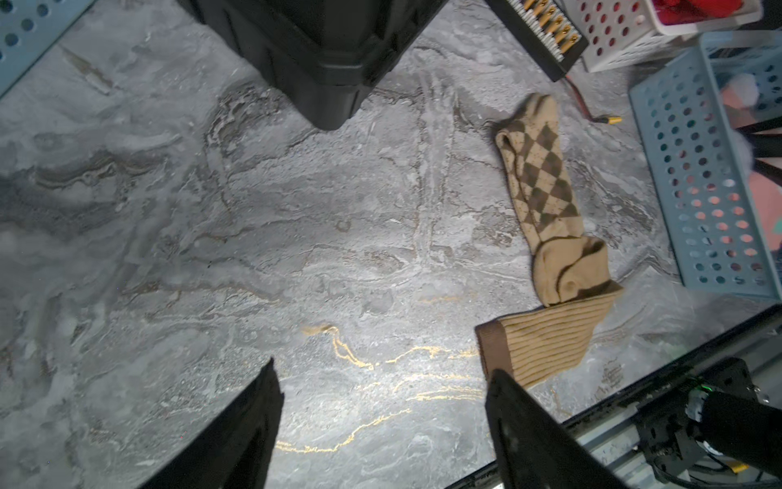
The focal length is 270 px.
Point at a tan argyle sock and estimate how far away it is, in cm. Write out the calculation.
Position in the image: (528, 141)
Edge pixels: (523, 109), (552, 237)
Span in pixels = sqrt((552 - 523)**2 + (237 - 109)**2) = 131 px
Physical span ~ 14.5 cm
Depth = focal length * physical span / span in pixels = 270 * 14.5 / 131 = 29.9 cm
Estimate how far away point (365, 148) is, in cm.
28.0
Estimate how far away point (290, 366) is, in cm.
24.2
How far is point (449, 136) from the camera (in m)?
0.306
